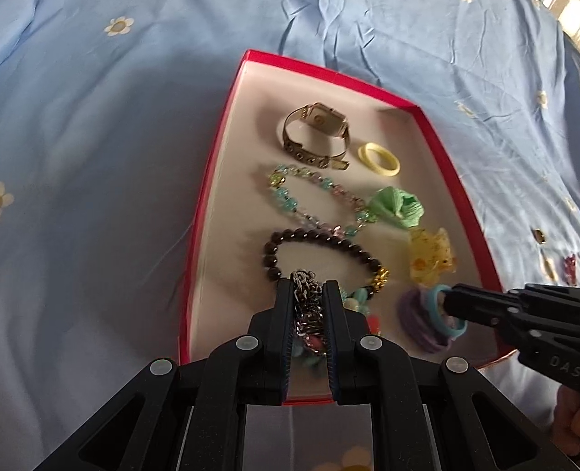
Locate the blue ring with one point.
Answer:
(435, 310)

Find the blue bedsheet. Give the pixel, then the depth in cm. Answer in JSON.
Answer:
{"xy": [137, 54], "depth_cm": 25.3}

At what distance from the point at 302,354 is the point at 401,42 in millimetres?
499

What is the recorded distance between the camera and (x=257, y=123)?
217mm

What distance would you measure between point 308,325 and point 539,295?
0.521 ft

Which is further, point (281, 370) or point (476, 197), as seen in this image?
point (476, 197)

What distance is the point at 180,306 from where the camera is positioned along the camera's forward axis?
0.452ft

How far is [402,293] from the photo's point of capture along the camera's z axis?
0.170 metres

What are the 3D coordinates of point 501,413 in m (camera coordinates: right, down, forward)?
(0.050, 0.045, 0.043)

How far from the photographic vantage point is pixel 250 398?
0.068 metres

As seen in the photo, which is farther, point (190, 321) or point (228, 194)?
point (228, 194)

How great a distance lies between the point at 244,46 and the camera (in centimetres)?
32.0

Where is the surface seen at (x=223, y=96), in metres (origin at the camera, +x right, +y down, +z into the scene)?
(-0.067, -0.133, 0.244)

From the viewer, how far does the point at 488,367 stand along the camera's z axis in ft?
0.509

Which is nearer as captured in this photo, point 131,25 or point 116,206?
point 116,206

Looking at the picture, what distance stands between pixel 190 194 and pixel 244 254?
0.059m

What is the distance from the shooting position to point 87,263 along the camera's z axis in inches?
5.44

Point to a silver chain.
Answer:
(305,283)

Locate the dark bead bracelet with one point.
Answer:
(320, 239)

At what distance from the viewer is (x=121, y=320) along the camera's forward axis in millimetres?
126

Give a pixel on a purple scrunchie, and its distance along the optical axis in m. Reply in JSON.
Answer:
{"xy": [416, 328], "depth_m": 0.153}

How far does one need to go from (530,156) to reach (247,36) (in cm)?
57.5
